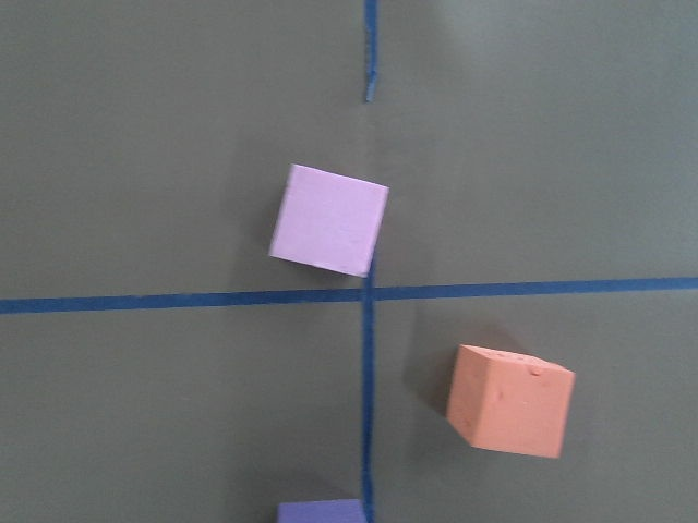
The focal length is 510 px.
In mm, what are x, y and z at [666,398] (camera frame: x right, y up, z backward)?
(265, -112, -420)

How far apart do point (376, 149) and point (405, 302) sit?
11.9 centimetres

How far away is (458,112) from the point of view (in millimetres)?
395

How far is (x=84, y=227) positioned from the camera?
0.362 meters

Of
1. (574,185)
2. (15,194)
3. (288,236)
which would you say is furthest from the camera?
(574,185)

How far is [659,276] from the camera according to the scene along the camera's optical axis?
0.418 metres

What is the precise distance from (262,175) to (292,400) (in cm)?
17.0

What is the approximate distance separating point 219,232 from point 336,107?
0.423 feet

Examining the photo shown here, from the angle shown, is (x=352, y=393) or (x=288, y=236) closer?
(x=288, y=236)

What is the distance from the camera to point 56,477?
1.190 feet

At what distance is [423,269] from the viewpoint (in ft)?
1.291

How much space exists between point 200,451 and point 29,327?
0.150 metres

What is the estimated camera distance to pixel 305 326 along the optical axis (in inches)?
15.05

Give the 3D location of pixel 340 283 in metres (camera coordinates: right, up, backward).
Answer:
(-0.006, -0.015, -0.385)

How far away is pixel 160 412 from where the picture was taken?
0.370 m

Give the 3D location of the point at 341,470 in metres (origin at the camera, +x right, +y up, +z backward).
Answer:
(-0.005, -0.158, -0.387)

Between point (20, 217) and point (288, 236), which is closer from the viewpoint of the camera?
point (288, 236)

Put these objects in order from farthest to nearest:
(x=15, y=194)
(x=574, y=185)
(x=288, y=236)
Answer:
(x=574, y=185) > (x=15, y=194) > (x=288, y=236)

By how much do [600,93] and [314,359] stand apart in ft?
1.024

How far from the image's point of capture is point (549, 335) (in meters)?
0.407

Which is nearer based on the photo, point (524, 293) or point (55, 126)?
point (55, 126)

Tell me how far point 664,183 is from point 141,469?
46.8 cm

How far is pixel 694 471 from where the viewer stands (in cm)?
42.4
